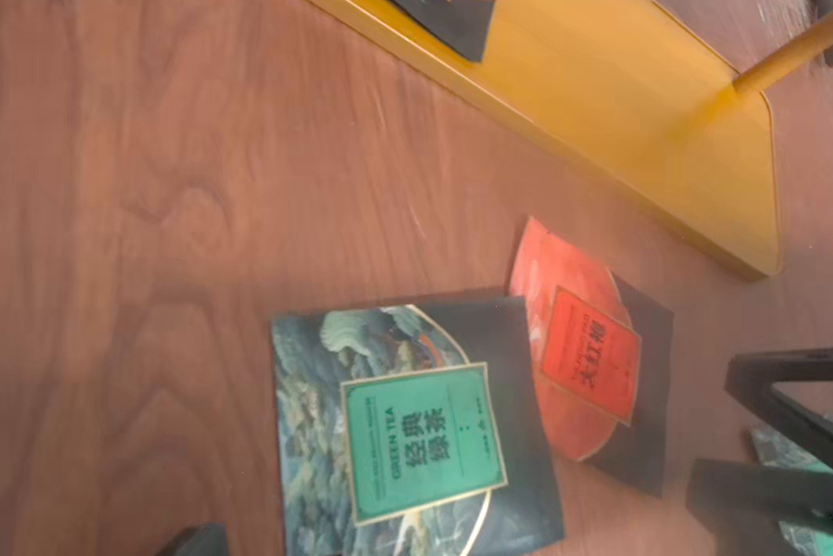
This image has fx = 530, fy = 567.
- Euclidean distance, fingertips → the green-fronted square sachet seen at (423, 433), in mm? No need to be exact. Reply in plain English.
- The separation between the fingertips and the green-fronted square sachet seen at (423, 433) measures 76 mm.
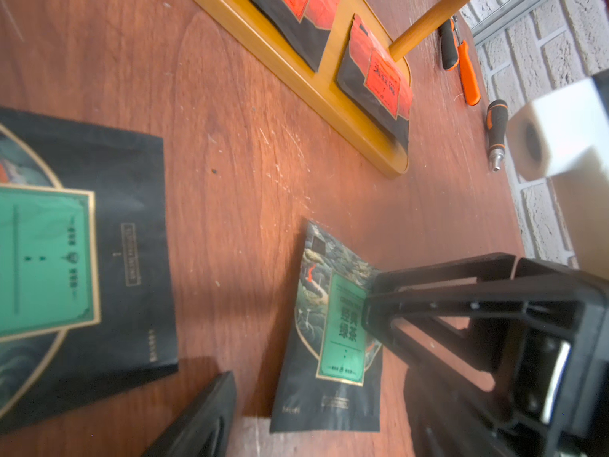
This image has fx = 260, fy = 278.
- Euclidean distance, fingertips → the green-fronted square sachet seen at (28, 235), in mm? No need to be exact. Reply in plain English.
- The separation between the fingertips and the green-fronted square sachet seen at (28, 235) measures 98 mm.
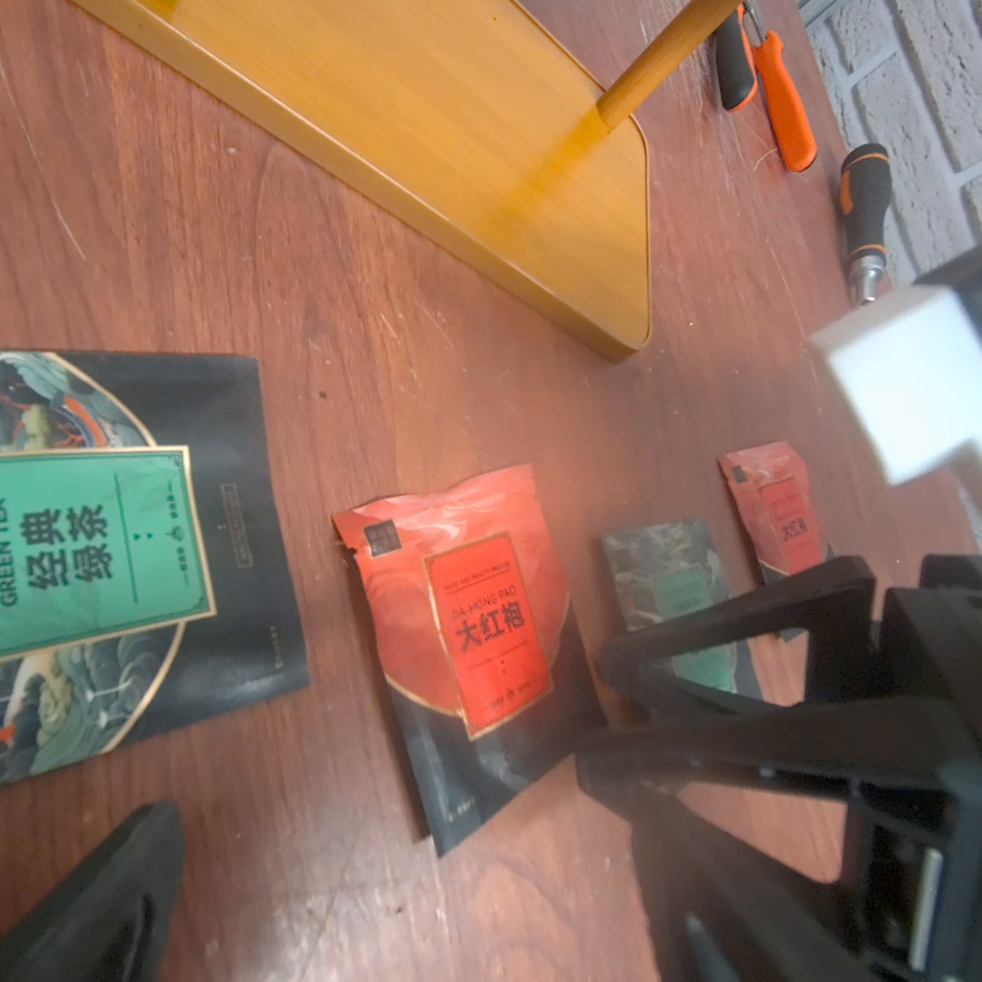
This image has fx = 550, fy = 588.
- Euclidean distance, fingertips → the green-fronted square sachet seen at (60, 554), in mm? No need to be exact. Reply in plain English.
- The separation between the fingertips and the green-fronted square sachet seen at (60, 554) measures 84 mm.
